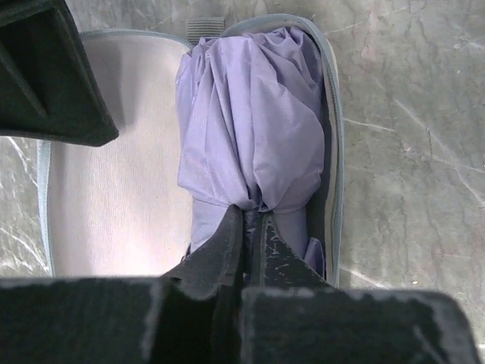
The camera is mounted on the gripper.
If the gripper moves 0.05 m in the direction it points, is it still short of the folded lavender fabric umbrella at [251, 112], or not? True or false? False
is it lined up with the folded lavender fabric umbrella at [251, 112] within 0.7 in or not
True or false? False
